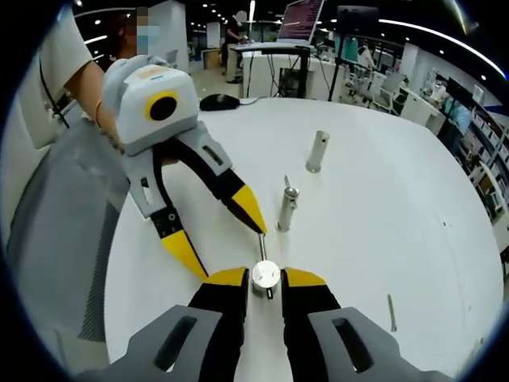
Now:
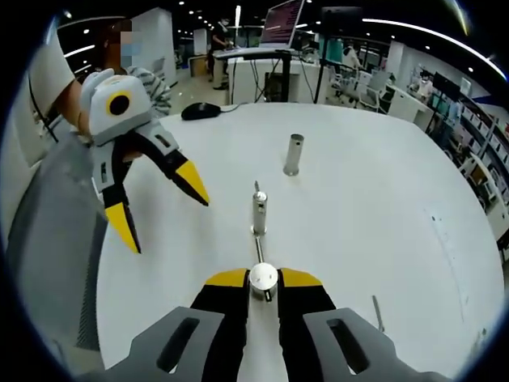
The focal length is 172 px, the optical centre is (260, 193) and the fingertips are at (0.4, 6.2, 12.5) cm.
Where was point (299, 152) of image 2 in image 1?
[323, 149]
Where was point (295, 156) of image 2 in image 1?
[319, 153]
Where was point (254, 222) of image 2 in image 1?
[280, 218]
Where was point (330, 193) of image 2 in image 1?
[351, 192]
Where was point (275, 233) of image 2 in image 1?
[297, 229]
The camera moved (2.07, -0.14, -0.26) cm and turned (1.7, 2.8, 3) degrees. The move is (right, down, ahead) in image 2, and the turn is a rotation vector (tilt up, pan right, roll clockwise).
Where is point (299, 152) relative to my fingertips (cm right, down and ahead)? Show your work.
Same point in image 1: (323, 149)
Lens distortion: too large to triangulate
Depth ≈ 23.5 cm
Right of the camera ≈ 5.6 cm
Down from the camera ≈ -5.9 cm
Offset = (right, down, depth) - fingertips = (5.6, -5.9, 23.5) - (0.4, 6.2, 12.5) = (5.2, -12.1, 11.0) cm
Is that point where the fingertips would close? no
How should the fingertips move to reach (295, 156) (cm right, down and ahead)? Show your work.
Same point in image 1: (319, 153)
Lens distortion: too large to triangulate
Depth ≈ 24.0 cm
Right of the camera ≈ 5.1 cm
Down from the camera ≈ -5.4 cm
Offset = (right, down, depth) - fingertips = (5.1, -5.4, 24.0) - (0.4, 6.2, 12.5) = (4.7, -11.6, 11.5) cm
Is that point where the fingertips would close? no
